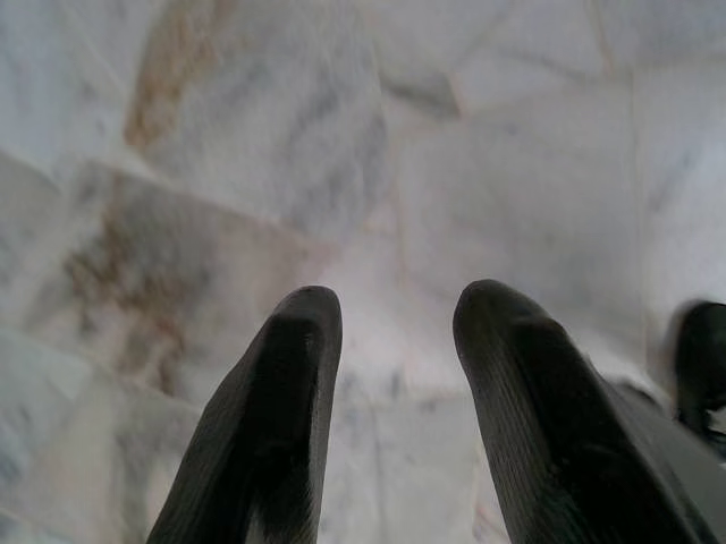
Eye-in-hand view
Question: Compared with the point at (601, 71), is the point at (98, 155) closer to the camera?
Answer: no

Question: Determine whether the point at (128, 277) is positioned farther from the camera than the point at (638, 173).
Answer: yes

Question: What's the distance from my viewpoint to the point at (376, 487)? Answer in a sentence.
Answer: The depth is 69.9 cm.

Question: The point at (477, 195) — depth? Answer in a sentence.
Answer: The depth is 64.2 cm.

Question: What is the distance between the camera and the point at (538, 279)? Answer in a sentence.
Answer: It's about 63.6 cm away.

